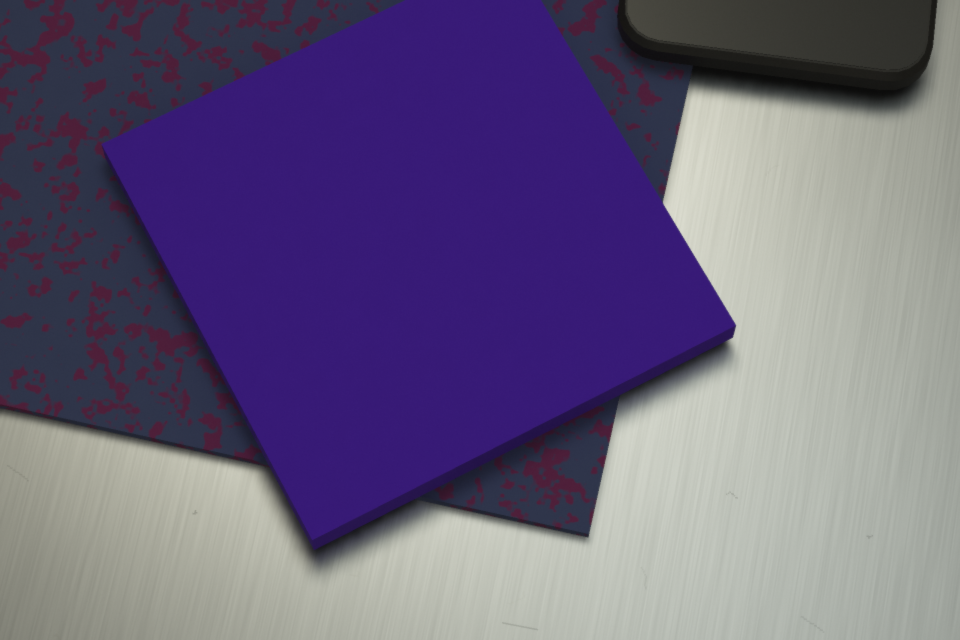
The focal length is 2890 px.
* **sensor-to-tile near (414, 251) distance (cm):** 64.2
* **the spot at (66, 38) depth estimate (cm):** 66.9
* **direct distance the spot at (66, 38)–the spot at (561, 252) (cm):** 12.7
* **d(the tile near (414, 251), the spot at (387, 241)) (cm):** 0.6
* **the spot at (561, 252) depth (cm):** 64.2
